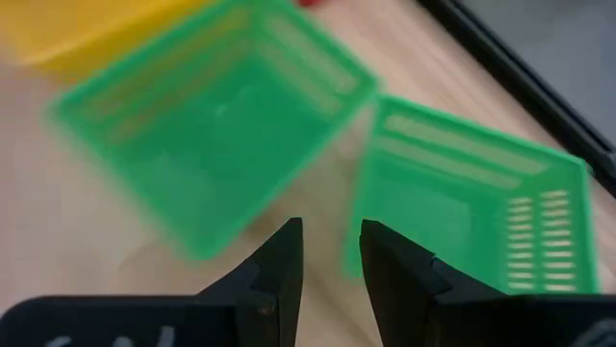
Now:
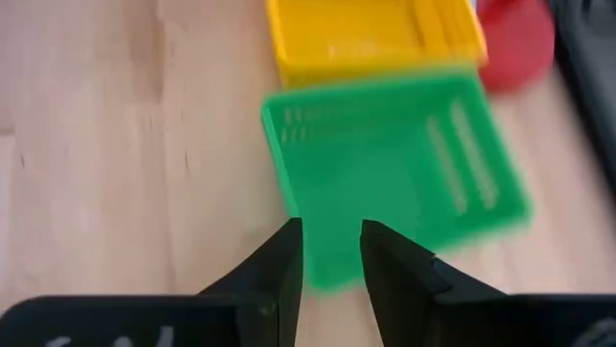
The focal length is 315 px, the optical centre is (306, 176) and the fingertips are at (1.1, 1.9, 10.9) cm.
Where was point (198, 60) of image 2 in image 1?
out of view
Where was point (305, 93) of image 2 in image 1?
[93, 78]
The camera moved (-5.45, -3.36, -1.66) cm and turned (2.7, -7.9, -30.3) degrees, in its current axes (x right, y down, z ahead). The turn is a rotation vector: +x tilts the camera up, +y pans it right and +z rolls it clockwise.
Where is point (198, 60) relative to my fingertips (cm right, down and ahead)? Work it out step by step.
Same point in image 1: out of view, so can't triangulate
Estimated depth ≈ 24.6 cm
Right of the camera = (x - centre x) * depth / focal length = (198 - 306) * 24.6 / 315 = -8.4 cm
Down from the camera = (y - centre y) * depth / focal length = (60 - 176) * 24.6 / 315 = -9.1 cm
From the fingertips = (right, down, depth) - fingertips = (-8.4, -9.1, 24.6) - (1.1, 1.9, 10.9) = (-9.5, -11.0, 13.7) cm
Would the fingertips close on that exact spot? no
